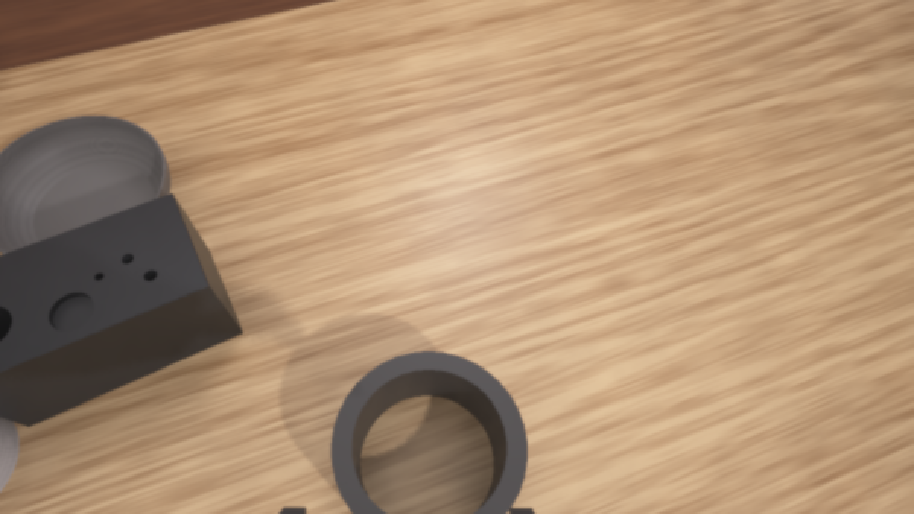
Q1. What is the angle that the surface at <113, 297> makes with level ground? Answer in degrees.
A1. 0°.

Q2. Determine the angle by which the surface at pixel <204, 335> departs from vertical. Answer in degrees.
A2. 0°.

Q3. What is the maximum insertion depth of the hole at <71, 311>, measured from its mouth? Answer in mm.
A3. 4mm.

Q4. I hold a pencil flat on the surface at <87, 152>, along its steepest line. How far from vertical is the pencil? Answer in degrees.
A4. 50°.

